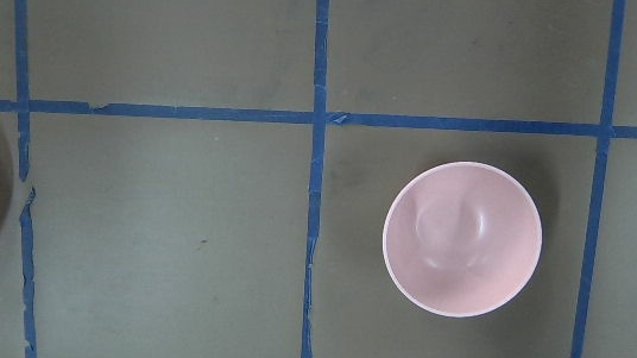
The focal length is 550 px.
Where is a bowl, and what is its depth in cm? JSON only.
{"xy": [461, 243], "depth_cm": 45.9}
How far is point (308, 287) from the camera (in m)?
0.47
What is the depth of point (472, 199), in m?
0.45
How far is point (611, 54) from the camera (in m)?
0.44
